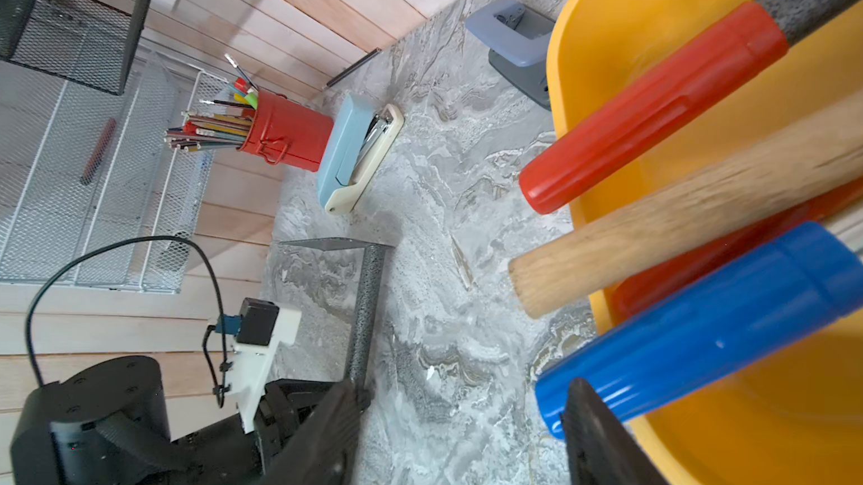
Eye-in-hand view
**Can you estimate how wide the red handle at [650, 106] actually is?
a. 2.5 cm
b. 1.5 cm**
a. 2.5 cm

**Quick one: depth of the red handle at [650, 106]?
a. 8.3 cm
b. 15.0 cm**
b. 15.0 cm

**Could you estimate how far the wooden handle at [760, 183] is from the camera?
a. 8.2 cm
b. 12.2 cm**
b. 12.2 cm

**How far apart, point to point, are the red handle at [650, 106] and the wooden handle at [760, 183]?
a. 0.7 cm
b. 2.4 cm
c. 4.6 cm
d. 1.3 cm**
c. 4.6 cm

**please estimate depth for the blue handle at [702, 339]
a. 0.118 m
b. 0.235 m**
a. 0.118 m

